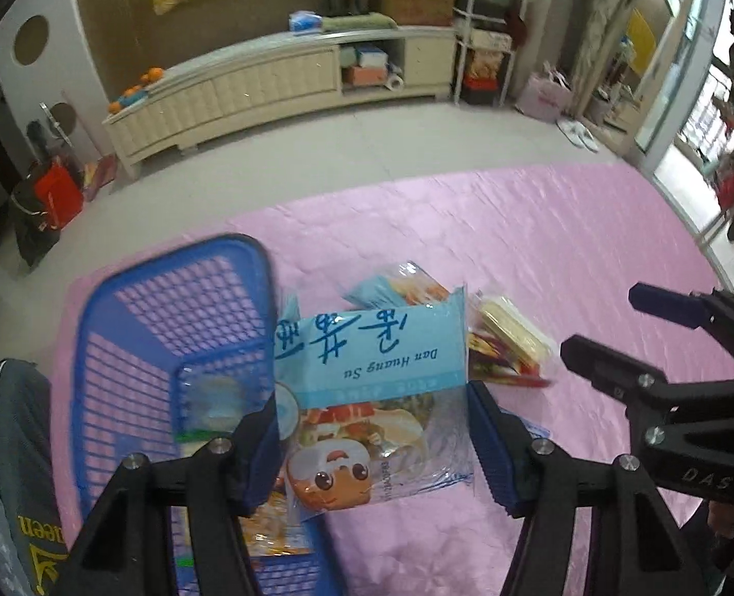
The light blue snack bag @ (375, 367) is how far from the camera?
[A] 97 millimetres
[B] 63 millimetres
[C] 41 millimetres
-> A
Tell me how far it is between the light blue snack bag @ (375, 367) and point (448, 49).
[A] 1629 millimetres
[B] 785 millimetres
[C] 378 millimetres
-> A
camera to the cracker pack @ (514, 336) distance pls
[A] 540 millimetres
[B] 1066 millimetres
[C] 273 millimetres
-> C
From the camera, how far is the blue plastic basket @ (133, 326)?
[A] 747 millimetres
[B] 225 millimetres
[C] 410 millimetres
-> B
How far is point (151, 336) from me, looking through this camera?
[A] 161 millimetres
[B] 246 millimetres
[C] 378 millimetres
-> B
